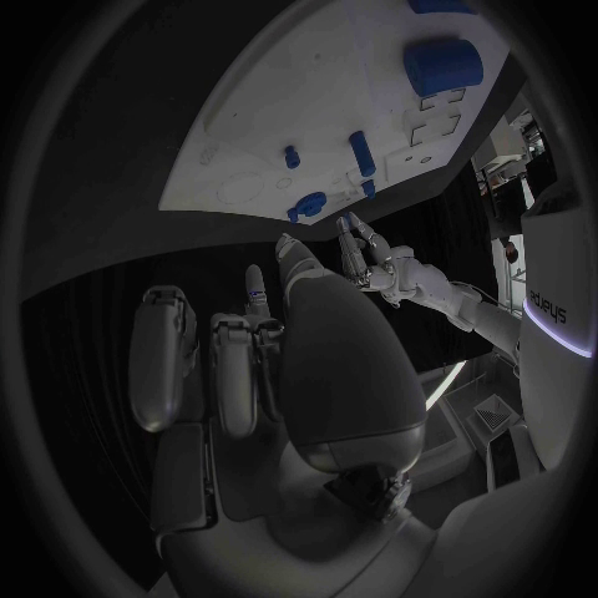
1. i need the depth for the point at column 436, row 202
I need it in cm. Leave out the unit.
101.5
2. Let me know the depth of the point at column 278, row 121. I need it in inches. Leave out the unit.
4.0
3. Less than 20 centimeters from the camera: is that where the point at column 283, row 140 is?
yes
